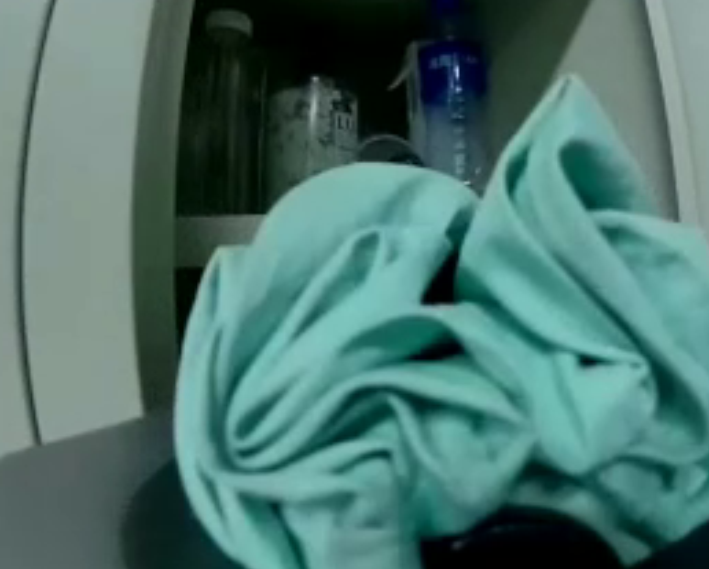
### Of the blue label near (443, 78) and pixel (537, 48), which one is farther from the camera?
blue label near (443, 78)

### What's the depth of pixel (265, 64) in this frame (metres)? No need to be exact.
0.31

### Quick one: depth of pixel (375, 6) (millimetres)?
366

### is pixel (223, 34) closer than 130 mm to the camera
nope

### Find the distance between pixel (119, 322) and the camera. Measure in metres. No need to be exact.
0.11

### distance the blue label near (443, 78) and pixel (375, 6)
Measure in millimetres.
122

